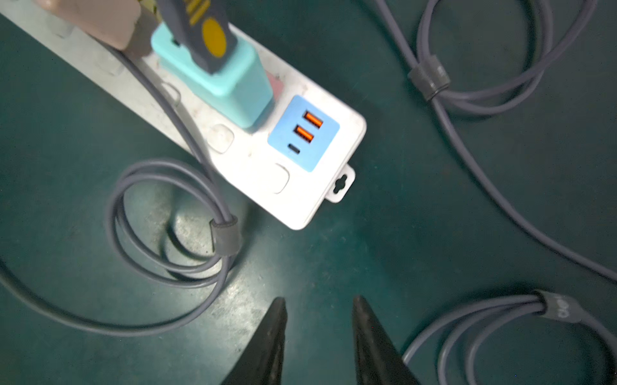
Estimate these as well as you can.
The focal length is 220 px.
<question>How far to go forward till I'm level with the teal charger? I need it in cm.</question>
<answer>3.7 centimetres ahead.</answer>
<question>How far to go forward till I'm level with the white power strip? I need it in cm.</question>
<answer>5.9 centimetres ahead.</answer>
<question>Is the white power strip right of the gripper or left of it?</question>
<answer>Left, as far as I can tell.</answer>
